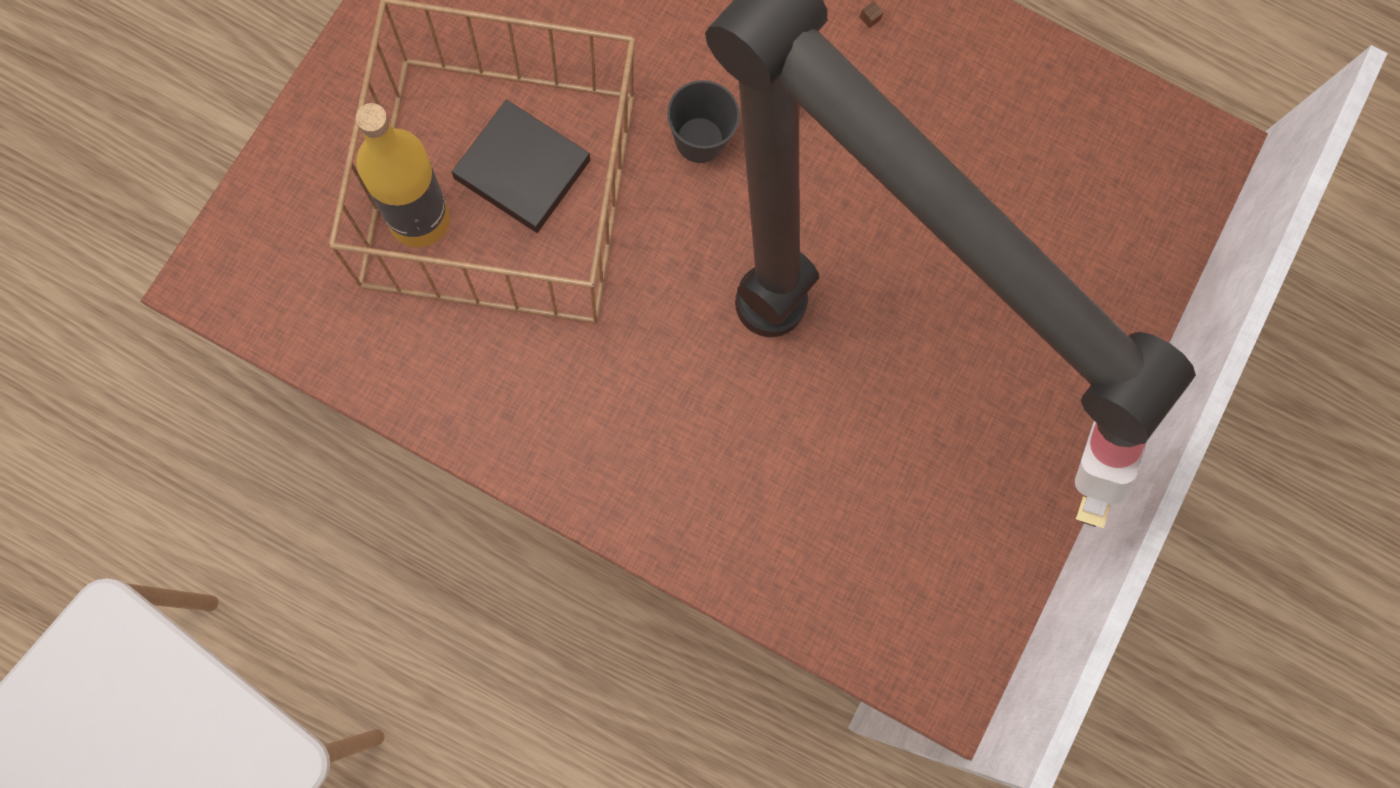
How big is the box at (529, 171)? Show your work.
True size ~ 13.1 cm
Opposite edges: (477, 137), (565, 194)
Apparent size = sqrt((565 - 477)**2 + (194 - 137)**2) = 105 px
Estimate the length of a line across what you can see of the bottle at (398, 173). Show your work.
True size ~ 7.2 cm
Opposite edges: (368, 189), (428, 159)
Apparent size = sqrt((428 - 368)**2 + (189 - 159)**2) = 67 px
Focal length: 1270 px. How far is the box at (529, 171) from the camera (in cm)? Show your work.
Distance from the camera = focal length * true size / apparent size = 1270 * 13.1 / 105 = 158.4 cm
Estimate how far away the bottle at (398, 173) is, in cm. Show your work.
Distance from the camera = focal length * true size / apparent size = 1270 * 7.2 / 67 = 136.5 cm
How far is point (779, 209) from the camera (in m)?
1.24
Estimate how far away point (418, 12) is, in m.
1.62
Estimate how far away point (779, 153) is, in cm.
113.3
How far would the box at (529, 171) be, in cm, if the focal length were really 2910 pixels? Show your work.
Distance from the camera = focal length * true size / apparent size = 2910 * 13.1 / 105 = 363.1 cm
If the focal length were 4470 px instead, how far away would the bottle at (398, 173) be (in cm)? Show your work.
Distance from the camera = focal length * true size / apparent size = 4470 * 7.2 / 67 = 480.4 cm
